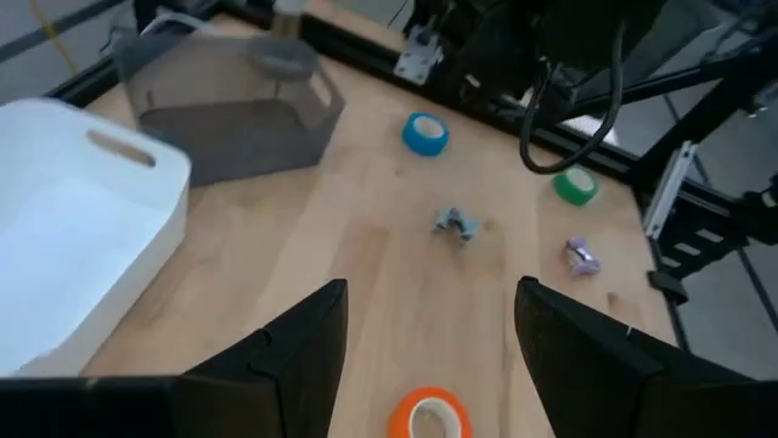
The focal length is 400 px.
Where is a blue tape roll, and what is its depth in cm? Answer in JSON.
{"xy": [426, 132], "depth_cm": 52.1}
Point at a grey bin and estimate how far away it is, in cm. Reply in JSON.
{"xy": [236, 99], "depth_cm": 47.3}
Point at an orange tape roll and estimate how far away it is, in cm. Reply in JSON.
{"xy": [433, 399], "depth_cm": 30.8}
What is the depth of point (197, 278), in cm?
33.2
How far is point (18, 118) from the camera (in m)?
0.28
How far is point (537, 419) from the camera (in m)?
0.35
